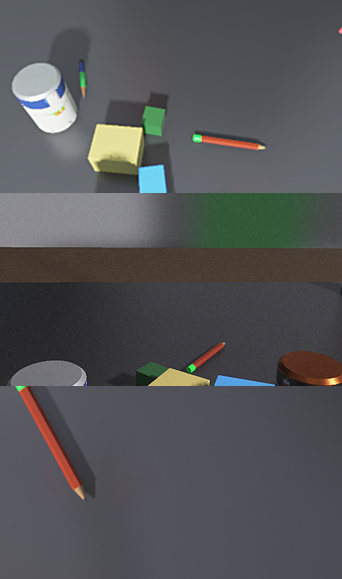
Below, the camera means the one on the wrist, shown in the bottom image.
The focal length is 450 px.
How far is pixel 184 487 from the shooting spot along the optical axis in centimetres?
41.3

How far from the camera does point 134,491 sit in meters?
0.406

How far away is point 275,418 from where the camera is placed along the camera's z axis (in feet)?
1.379

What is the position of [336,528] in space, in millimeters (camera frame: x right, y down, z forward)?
(153, 44, 439)

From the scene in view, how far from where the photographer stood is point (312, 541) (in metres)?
0.436

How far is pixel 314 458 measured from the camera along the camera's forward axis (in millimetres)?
429

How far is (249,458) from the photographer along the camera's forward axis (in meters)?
0.420

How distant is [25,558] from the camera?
0.395 meters

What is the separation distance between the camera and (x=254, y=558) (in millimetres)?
429

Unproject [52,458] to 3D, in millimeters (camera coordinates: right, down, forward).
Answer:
(-107, -22, 392)

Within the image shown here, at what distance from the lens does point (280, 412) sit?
42.1cm
